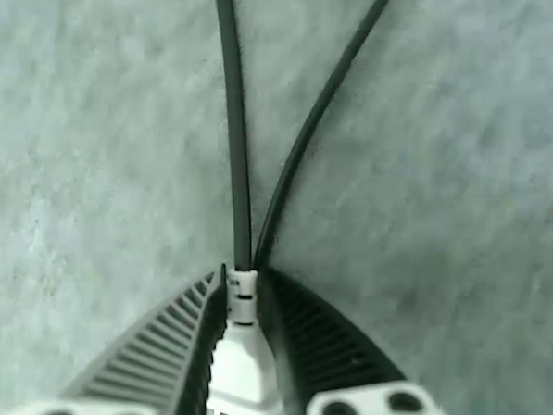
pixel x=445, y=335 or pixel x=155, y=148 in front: Pixel x=445, y=335.
